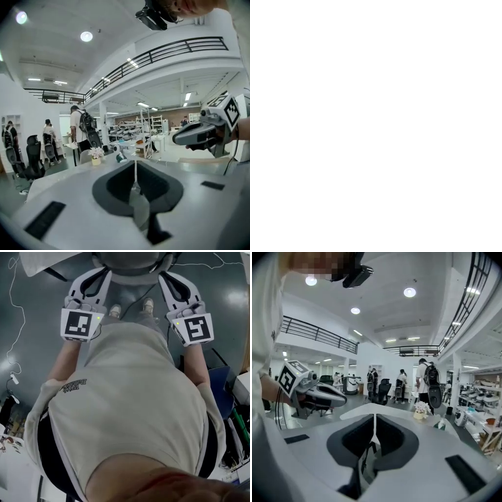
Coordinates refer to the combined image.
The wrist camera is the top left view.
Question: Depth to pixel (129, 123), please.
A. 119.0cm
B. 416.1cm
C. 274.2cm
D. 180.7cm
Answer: C

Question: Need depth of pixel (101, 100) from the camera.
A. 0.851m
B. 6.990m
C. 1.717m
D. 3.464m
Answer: D

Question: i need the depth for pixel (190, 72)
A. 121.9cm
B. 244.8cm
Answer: A

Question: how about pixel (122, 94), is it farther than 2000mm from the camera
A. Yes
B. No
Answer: A

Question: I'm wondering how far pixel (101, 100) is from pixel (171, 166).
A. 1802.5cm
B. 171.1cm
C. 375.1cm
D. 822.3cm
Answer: C

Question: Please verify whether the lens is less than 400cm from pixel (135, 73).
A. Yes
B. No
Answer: A

